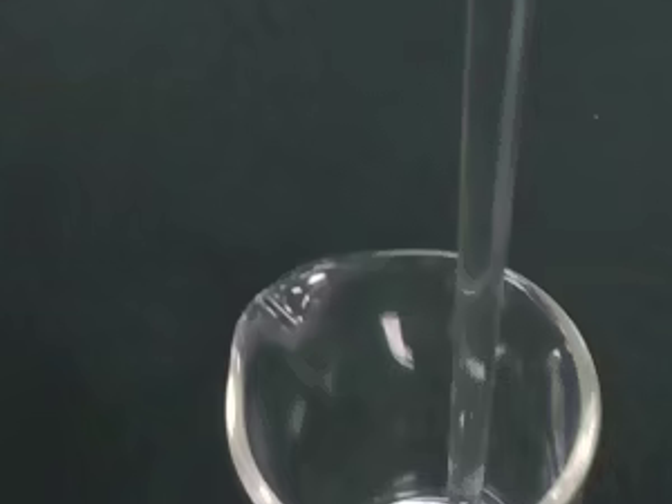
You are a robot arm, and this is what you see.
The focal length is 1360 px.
[request] I'd like the distance from the camera to the surface at (328, 135). A rough figure will do. Tell me briefly.
[reply] 42 cm from the camera.
[request] Work out how far the surface at (545, 184) is from the camera's viewpoint. A rough figure will do. Tell me briefly.
[reply] Roughly 40 cm from the viewpoint.
[request] what is distance of the surface at (166, 63) to the camera
A rough figure will do. Tell me briefly.
[reply] Roughly 44 cm from the viewpoint.
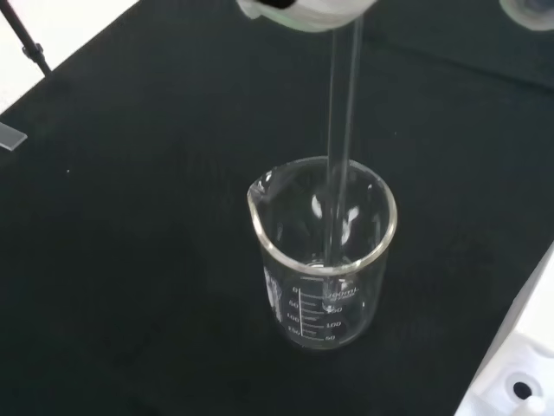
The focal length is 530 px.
[request] I'd like the distance from the camera to the surface at (436, 230). A rough figure will do. Tell me briefly.
[reply] 35 cm from the camera.
[request] Work out how far the surface at (469, 281) is from the camera's viewpoint. A rough figure will do. Tell me briefly.
[reply] Roughly 33 cm from the viewpoint.
[request] what is distance of the surface at (24, 120) to the camera
A rough figure will do. Tell me briefly.
[reply] Roughly 44 cm from the viewpoint.
